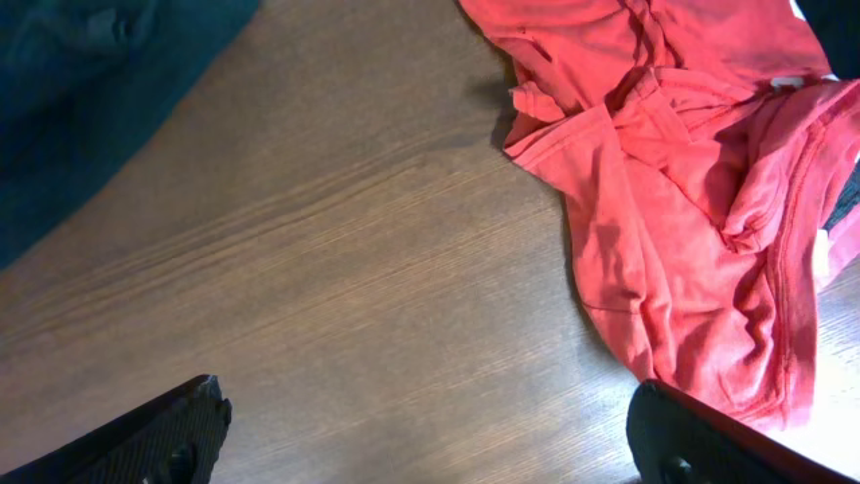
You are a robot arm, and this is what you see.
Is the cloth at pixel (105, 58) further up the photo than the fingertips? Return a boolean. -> true
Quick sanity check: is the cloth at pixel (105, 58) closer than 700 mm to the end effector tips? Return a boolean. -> true
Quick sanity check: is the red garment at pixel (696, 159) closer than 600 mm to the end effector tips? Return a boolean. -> true
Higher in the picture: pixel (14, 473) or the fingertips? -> the fingertips
